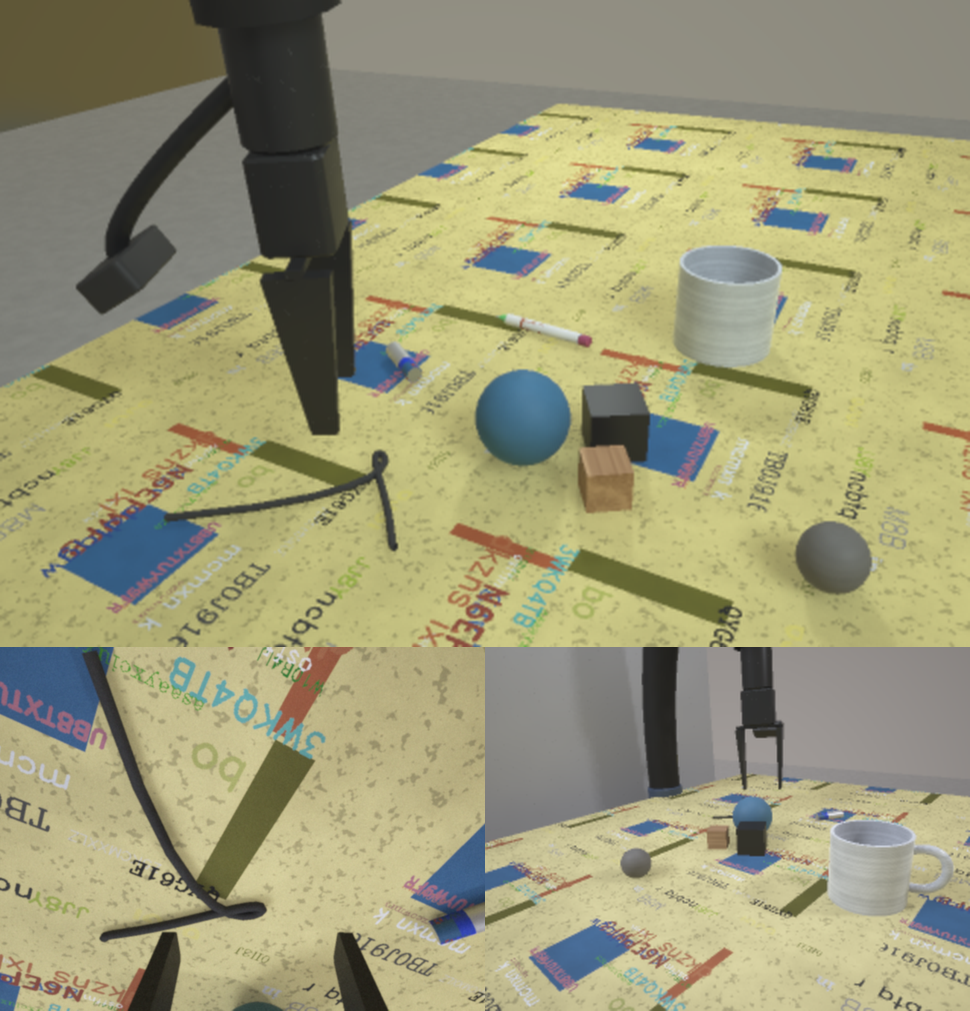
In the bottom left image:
- range to the surface at (x=356, y=801): 158 mm
- the battery seen at (x=482, y=917) distance to camera: 181 mm
- 3D dist the surface at (x=31, y=746) to the battery seen at (x=482, y=917): 243 mm
